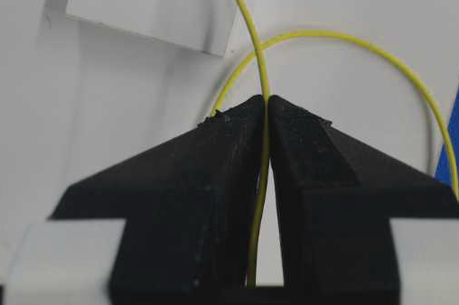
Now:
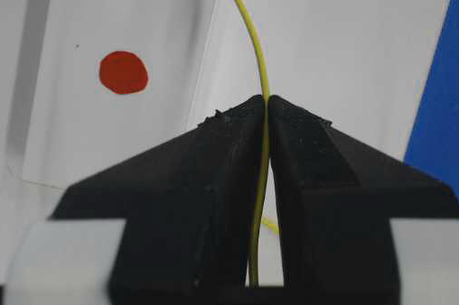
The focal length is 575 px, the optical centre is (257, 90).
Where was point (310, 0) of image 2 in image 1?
out of view
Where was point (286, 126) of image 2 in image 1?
on the gripper
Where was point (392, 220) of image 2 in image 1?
on the gripper
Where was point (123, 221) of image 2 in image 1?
on the gripper
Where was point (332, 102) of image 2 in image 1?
out of view
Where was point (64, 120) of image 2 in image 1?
out of view
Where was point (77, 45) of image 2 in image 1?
out of view
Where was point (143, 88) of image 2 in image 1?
out of view
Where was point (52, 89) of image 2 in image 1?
out of view
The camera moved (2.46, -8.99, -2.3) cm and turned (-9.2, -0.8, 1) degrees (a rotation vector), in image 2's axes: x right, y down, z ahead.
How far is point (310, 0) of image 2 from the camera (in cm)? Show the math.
In image 1: out of view, so can't triangulate
Depth by eye ≈ 22.6 cm
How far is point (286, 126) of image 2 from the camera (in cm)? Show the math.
In image 1: it moves with the camera, so can't triangulate
Depth by eye ≈ 12.6 cm
